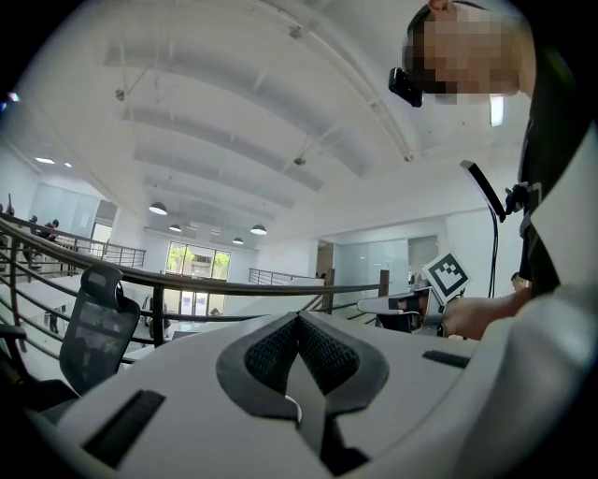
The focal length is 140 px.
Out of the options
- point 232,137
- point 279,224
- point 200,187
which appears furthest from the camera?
point 279,224

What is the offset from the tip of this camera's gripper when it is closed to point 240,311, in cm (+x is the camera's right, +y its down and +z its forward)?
(-108.5, 124.2, 223.6)

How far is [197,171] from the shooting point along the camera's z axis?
144.91 inches

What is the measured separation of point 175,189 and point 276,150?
14.205 ft

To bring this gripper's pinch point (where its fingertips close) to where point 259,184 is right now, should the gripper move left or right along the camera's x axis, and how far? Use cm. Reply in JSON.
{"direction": "left", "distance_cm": 140.7}

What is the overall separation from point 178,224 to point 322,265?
7.301 m

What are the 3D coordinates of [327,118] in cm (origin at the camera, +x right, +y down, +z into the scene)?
(53.5, -230.0, 212.7)

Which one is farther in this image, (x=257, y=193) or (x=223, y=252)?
(x=223, y=252)

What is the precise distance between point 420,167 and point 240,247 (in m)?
7.808

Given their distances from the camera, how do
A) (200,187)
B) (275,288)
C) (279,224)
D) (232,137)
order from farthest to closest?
(279,224), (200,187), (232,137), (275,288)

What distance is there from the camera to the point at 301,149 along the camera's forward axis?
9.901ft

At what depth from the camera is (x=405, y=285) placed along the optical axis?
3.738 metres

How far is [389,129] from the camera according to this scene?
181.4 centimetres

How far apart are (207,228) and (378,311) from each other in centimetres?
760.4

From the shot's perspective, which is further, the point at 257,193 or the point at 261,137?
the point at 257,193

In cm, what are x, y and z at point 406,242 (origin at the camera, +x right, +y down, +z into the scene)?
(356.6, 5.8, 400.3)

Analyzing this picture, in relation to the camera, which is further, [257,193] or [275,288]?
[257,193]

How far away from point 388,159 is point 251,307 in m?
4.428

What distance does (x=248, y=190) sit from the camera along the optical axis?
4.671 metres

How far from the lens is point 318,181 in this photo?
13.944 ft

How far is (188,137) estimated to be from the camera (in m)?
2.529

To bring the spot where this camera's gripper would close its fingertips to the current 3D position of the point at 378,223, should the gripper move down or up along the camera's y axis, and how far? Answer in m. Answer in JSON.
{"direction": "up", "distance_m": 0.465}

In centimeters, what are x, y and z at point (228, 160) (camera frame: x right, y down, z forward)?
(-201.7, -231.2, 348.1)

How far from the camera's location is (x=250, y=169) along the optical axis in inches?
153.48

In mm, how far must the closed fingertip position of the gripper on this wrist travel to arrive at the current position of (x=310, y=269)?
4843

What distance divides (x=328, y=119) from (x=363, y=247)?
4.395m

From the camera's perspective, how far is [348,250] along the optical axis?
5.630 metres
